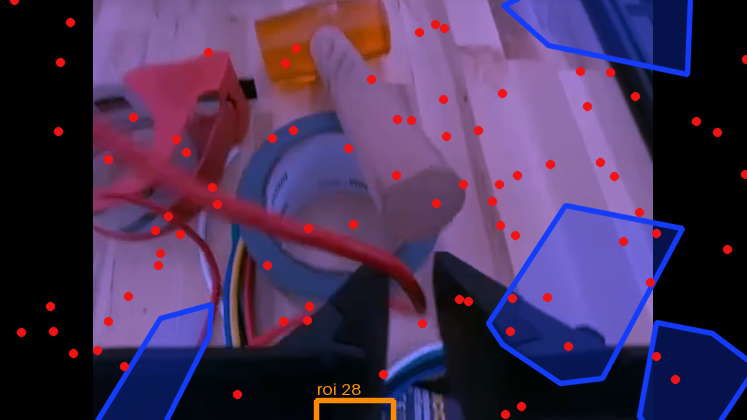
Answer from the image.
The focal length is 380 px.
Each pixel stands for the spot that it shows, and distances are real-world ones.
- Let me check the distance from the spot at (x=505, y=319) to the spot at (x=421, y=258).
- roughly 11.7 cm
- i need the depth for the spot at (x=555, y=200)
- roughly 28.7 cm
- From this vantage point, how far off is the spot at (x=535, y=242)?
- roughly 27.3 cm
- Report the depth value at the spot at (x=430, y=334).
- roughly 24.1 cm
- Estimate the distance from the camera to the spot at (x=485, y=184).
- roughly 28.7 cm
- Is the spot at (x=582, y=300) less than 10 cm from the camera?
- no
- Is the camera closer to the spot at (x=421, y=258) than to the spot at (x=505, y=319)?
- no
